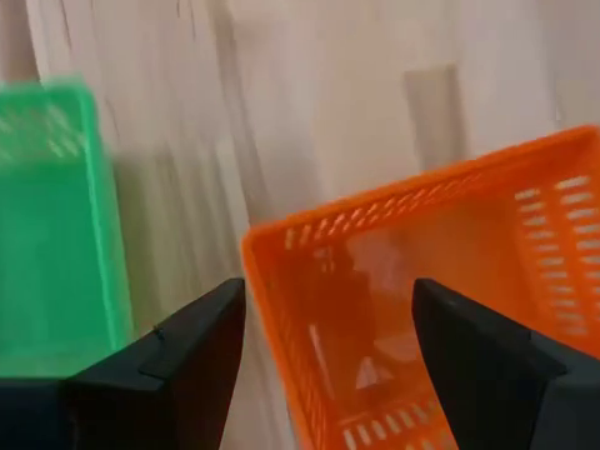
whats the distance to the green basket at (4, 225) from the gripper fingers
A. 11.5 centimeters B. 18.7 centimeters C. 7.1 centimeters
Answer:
B
